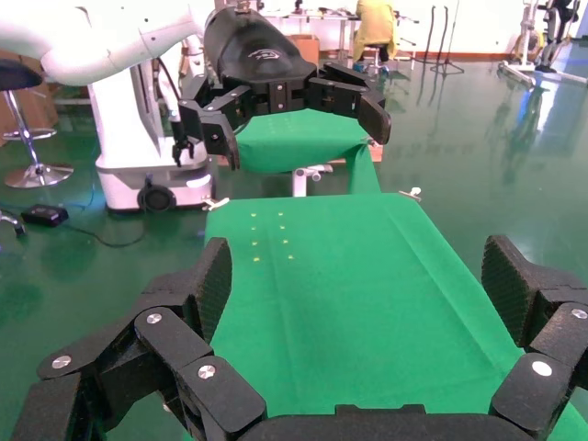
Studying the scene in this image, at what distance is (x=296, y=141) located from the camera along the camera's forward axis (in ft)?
4.965

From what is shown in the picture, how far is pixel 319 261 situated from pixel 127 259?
4.054 ft

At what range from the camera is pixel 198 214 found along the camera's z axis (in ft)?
7.013

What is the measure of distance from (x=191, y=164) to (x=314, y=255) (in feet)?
4.186

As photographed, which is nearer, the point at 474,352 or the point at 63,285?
the point at 474,352

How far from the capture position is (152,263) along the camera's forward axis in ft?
5.920

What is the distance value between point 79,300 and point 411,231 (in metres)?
1.336

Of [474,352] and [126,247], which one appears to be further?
[126,247]

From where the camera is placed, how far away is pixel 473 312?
28.76 inches

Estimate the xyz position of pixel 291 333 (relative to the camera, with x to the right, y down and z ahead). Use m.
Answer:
(-0.003, 0.203, 0.718)

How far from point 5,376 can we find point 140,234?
78.7 centimetres

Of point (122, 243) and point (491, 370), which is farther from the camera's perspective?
point (122, 243)

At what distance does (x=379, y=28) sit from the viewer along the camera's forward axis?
4.480m

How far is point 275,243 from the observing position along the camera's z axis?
3.110 feet

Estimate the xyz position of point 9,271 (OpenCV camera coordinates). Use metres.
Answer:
(-1.214, 0.220, 1.827)

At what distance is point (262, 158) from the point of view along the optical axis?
1525 mm

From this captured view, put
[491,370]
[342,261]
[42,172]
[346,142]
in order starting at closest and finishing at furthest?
[491,370]
[342,261]
[346,142]
[42,172]

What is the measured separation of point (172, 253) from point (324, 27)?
393.2 centimetres

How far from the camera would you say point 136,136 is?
6.476 ft

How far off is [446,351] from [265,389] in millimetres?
310

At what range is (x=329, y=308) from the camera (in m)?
0.768

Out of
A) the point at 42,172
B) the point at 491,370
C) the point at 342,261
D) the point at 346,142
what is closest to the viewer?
the point at 491,370

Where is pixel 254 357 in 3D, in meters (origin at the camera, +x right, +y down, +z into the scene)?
(-0.064, 0.231, 0.678)
